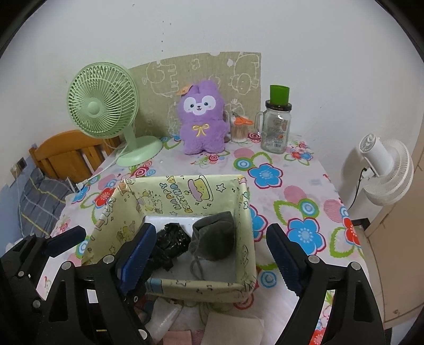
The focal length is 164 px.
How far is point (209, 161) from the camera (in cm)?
42.9
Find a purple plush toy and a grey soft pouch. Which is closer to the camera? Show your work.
Purple plush toy: at (202, 119), depth: about 41.4 cm
Grey soft pouch: at (215, 236), depth: about 19.7 cm
Depths: 19.7 < 41.4
Answer: grey soft pouch
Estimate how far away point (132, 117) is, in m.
0.353
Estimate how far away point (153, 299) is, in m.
0.183
